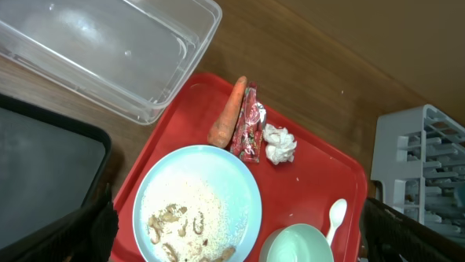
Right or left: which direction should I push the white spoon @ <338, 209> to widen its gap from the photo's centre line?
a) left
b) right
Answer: b)
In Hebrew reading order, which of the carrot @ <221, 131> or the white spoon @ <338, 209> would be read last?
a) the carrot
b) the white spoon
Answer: a)
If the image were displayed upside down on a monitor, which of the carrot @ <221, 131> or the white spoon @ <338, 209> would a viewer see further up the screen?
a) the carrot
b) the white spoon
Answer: b)
